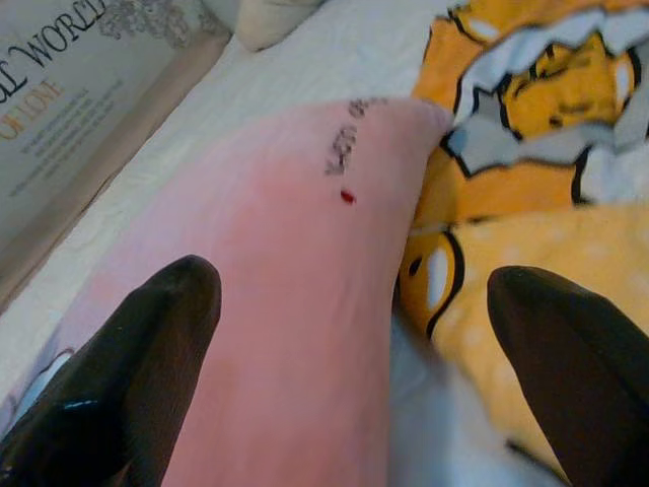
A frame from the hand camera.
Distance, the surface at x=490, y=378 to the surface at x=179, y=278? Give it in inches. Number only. 6.3
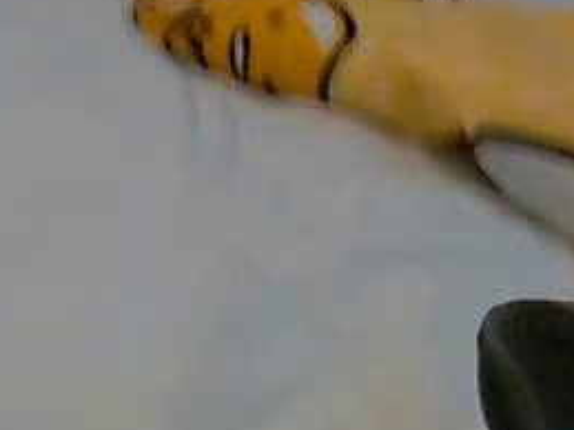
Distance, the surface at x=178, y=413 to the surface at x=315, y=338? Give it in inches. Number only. 2.3
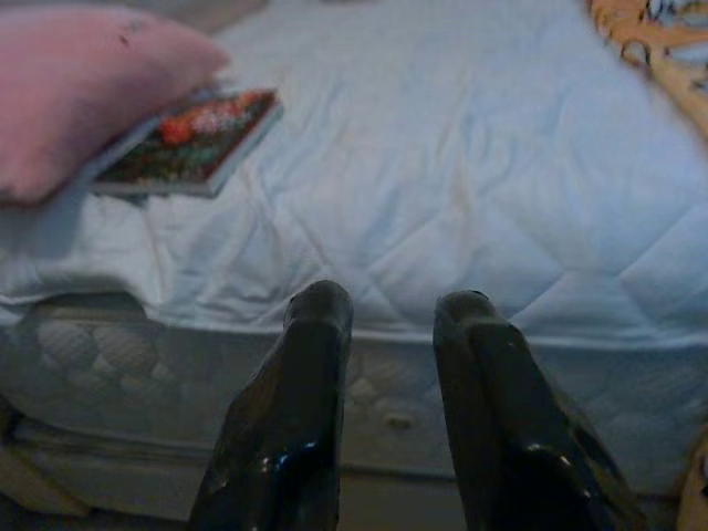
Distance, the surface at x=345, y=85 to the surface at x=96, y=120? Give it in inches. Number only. 13.1
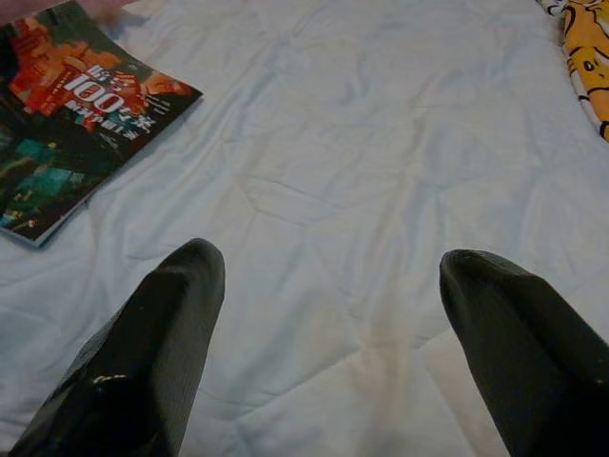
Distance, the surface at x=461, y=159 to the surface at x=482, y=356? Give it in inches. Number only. 11.8
